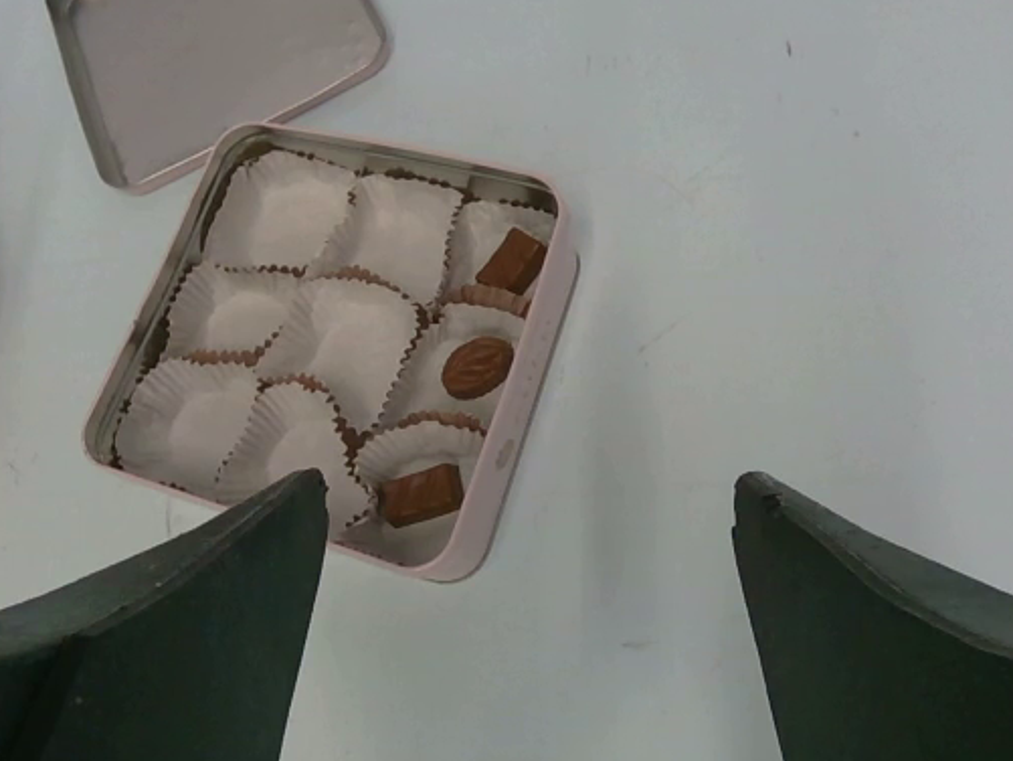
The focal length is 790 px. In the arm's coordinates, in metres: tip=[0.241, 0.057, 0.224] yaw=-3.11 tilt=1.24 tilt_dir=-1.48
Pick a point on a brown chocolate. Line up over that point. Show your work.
Brown chocolate: pixel (512, 270)
Going straight down, the gripper lands at: (616, 595)
Gap right in the image ≈ -0.041 m
Gap up in the image ≈ 0.147 m
Image right, in the arm's axes = (cos(yaw), sin(yaw)) = (cos(-3.11), sin(-3.11)) = (-1.000, -0.032)
Image up, in the arm's axes = (-sin(yaw), cos(yaw)) = (0.032, -1.000)
Move = gap right × image right + gap up × image up = -0.041 × (-1.000, -0.032) + 0.147 × (0.032, -1.000) = (0.046, -0.146) m
New position = tip + move = (0.241, 0.057) + (0.046, -0.146) = (0.287, -0.089) m
Distance to move = √(0.046² + (-0.146)²) = 0.153 m
Lined up before moving (within 0.02 m)? 0.153 ≥ 0.02, so no
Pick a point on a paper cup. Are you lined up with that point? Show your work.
Paper cup: pixel (189, 411)
Going straight down, the gripper lands at: (616, 595)
Gap right in the image ≈ -0.208 m
Gap up in the image ≈ 0.092 m
Image right, in the arm's axes = (cos(yaw), sin(yaw)) = (cos(-3.11), sin(-3.11)) = (-1.000, -0.032)
Image up, in the arm's axes = (-sin(yaw), cos(yaw)) = (0.032, -1.000)
Move = gap right × image right + gap up × image up = -0.208 × (-1.000, -0.032) + 0.092 × (0.032, -1.000) = (0.211, -0.085) m
New position = tip + move = (0.241, 0.057) + (0.211, -0.085) = (0.452, -0.028) m
Distance to move = √(0.211² + (-0.085)²) = 0.227 m
Lined up (within 0.02 m)? 0.227 ≥ 0.02, so no
